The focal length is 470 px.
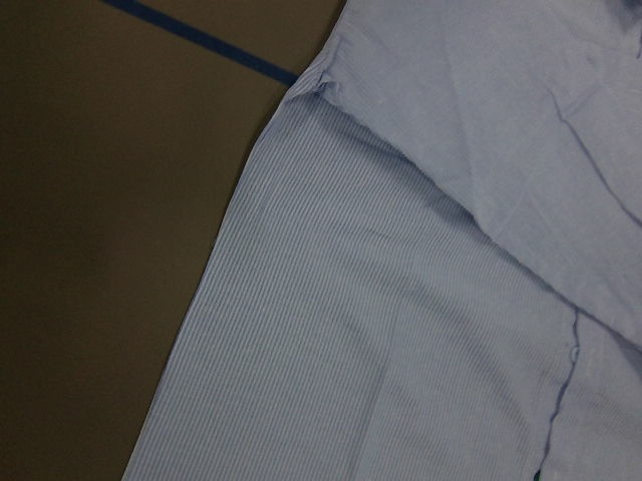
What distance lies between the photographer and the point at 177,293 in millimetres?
261

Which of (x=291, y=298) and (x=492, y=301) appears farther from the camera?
(x=492, y=301)

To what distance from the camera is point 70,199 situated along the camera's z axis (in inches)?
9.98

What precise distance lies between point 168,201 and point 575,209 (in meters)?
0.267

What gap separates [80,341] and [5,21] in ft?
0.589

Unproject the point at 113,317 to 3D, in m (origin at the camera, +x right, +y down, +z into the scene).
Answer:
(-0.112, 0.040, 0.252)

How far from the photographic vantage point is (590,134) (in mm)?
328

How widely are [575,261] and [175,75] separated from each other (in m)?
0.283

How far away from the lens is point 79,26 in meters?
0.262

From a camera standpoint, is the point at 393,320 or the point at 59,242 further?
the point at 393,320

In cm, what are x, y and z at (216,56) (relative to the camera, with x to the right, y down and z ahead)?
(-6.3, -11.1, 27.7)

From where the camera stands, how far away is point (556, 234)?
0.315m

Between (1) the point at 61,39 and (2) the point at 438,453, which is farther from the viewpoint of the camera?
(2) the point at 438,453

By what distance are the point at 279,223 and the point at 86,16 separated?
0.526 feet

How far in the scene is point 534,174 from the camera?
315 mm

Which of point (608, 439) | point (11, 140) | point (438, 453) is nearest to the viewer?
point (11, 140)

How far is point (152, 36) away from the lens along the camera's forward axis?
0.270 m

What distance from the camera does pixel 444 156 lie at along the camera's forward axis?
0.991 feet

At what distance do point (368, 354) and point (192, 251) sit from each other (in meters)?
0.120

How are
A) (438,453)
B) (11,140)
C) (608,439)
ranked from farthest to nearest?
1. (608,439)
2. (438,453)
3. (11,140)

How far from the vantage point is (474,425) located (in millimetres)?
291

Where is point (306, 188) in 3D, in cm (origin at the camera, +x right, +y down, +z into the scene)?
(-0.9, -3.3, 28.0)

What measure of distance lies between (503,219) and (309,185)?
13.1cm
